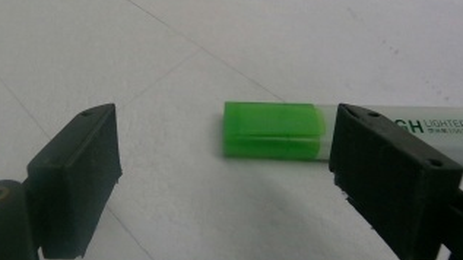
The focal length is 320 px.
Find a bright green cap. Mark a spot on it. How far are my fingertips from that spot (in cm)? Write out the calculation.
Where the fingertips would meet: at (221, 124), depth ≈ 11.2 cm
Bright green cap: at (270, 130), depth ≈ 13.6 cm
Forward = object depth − fingertip depth = 13.6 − 11.2 = 2.4 cm
Right of the fingertips ≈ 2.3 cm
Down from the fingertips ≈ 0.4 cm
Total distance = √(forward² + right² + down²) = √(2.4² + 2.3² + 0.4²) = 3.3 cm
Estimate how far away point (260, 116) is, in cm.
14.0
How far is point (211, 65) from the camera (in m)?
0.178
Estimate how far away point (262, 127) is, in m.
0.137
